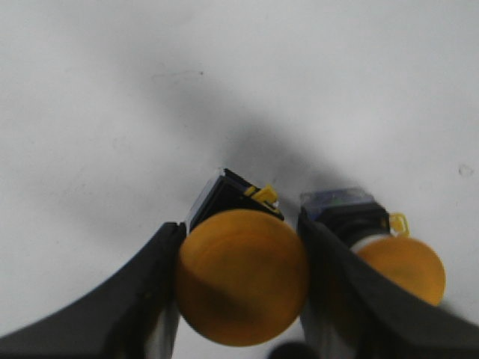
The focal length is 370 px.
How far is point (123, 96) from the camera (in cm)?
18.0
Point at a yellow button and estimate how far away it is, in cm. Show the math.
Position in the image: (242, 280)
Endpoints: (176, 271), (307, 283)
Apparent size = √((307 - 176)² + (283 - 271)²) = 132 px
Real size ≈ 3.8 cm
Depth = focal length × real size / apparent size = 370 × 3.8 / 132 = 10.7 cm
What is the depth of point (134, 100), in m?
0.181
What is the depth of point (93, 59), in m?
0.175
